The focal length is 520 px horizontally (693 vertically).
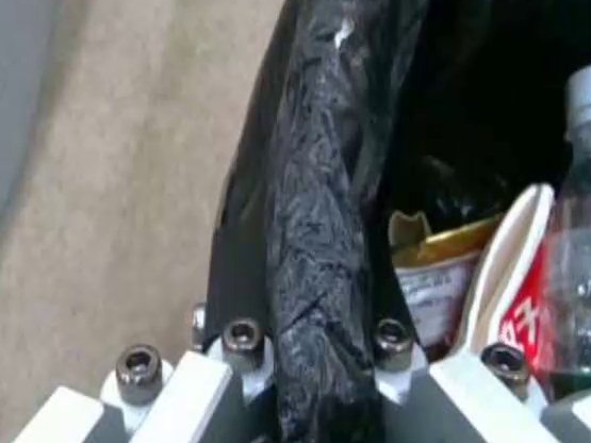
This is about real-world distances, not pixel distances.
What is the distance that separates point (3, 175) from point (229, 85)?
26.1cm

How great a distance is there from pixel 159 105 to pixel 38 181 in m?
0.149

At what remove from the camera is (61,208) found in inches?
21.24

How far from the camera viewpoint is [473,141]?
0.761 ft

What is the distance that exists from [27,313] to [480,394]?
0.507 metres

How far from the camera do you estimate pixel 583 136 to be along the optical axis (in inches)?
8.27

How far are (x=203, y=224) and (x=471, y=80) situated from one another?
369 mm

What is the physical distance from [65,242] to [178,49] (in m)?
0.228

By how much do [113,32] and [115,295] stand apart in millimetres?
278

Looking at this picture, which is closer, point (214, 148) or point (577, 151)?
point (577, 151)

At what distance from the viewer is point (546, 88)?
21.5cm

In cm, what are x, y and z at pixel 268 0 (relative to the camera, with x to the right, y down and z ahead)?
(-3.6, -21.4, 67.0)

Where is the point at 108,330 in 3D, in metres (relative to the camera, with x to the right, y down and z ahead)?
(-0.181, 0.079, 0.489)

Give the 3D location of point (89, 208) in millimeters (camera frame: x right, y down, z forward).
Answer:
(-221, -10, 541)

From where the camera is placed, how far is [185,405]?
82 millimetres

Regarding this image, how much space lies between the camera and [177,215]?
0.541 meters

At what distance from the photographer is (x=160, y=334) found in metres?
0.491

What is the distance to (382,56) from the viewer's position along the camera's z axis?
115 mm

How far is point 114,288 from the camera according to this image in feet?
1.663
